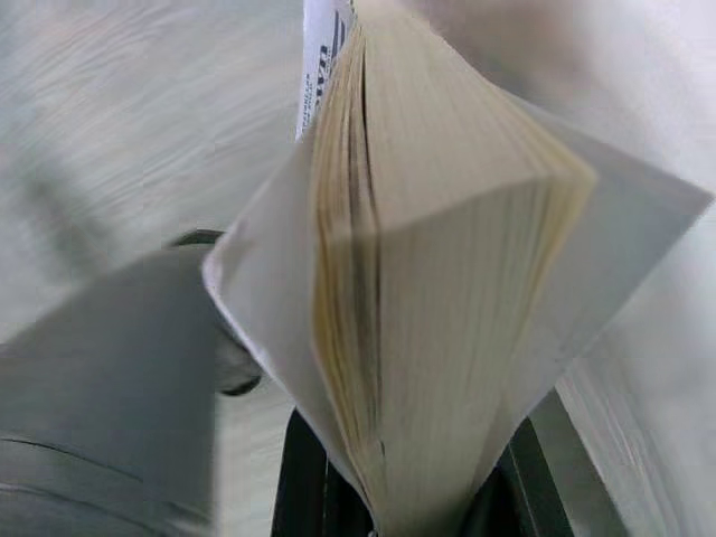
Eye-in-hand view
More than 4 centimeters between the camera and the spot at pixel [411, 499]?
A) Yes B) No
A) Yes
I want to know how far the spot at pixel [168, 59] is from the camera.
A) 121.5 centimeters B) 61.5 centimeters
B) 61.5 centimeters
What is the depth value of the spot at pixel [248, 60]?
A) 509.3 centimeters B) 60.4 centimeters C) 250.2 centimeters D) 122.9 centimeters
B) 60.4 centimeters
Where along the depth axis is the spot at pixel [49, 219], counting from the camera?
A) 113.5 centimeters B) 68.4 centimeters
B) 68.4 centimeters
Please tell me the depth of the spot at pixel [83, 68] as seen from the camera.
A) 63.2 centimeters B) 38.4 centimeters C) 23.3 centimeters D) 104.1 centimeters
A) 63.2 centimeters
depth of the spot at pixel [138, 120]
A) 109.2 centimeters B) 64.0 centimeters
B) 64.0 centimeters
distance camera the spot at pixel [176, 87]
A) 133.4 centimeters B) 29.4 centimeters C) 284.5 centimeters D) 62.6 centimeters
D) 62.6 centimeters
